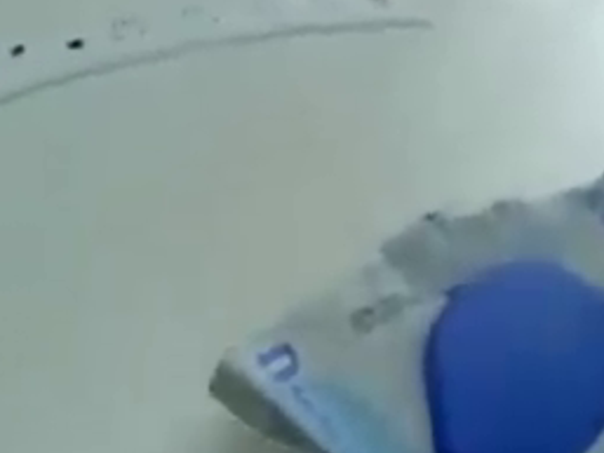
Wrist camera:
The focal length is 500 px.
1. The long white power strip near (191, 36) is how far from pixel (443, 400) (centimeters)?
22.0 centimeters
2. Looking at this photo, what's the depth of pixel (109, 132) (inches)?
8.0 inches
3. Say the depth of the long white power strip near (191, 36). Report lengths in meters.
0.253 meters
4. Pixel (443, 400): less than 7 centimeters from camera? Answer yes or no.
no
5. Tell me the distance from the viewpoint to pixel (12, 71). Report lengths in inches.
8.5 inches
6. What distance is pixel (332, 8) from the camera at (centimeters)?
29.9 centimeters
